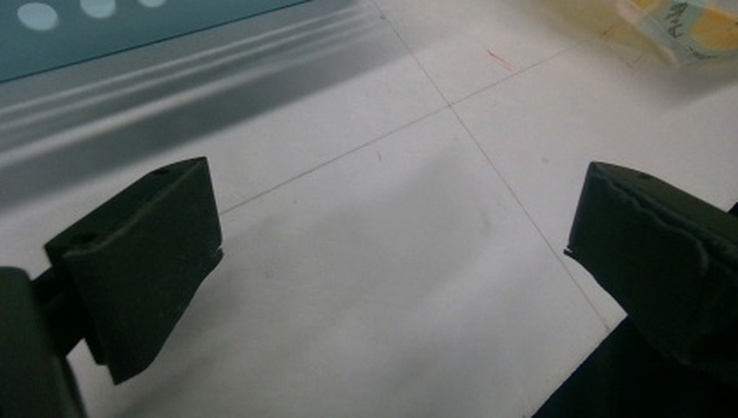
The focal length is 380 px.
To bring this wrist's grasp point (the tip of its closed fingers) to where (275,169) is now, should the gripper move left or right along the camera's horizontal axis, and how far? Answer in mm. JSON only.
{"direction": "left", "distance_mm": 37}

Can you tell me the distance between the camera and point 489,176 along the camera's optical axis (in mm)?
156

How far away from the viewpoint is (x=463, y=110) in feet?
0.539

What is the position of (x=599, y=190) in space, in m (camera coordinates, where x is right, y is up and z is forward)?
(0.049, 0.004, 0.080)

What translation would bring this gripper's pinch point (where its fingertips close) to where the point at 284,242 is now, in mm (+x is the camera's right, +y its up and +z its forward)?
(-32, -16, 17)

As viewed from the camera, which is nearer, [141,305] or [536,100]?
[141,305]

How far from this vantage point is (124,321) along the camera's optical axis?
61mm

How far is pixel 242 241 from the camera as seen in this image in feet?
0.397

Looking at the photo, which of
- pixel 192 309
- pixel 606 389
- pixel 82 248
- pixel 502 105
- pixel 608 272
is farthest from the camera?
pixel 502 105

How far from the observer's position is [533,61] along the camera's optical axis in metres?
0.187

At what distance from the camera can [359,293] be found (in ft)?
0.410

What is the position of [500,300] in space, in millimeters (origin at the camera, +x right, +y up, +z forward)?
(48, -33, 138)

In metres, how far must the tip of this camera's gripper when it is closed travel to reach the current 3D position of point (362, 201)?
0.030

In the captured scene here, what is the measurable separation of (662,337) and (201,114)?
141 mm

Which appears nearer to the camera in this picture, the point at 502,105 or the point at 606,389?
the point at 606,389

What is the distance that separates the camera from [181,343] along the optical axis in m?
0.107

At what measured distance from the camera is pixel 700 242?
6.0cm

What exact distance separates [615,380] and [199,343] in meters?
0.143

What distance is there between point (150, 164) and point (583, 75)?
0.204 m

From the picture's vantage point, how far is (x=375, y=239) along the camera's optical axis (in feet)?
0.436

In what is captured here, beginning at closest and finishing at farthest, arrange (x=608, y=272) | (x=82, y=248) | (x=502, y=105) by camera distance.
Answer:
(x=82, y=248) → (x=608, y=272) → (x=502, y=105)

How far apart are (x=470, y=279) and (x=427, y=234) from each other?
0.023 metres

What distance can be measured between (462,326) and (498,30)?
14.7cm

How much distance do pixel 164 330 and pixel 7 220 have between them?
75 millimetres

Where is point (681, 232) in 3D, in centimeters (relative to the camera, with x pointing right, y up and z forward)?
(5.2, -0.4, 6.3)

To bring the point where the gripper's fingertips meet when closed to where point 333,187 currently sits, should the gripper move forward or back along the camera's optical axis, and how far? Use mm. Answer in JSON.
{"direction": "forward", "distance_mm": 28}

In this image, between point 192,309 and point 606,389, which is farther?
point 606,389
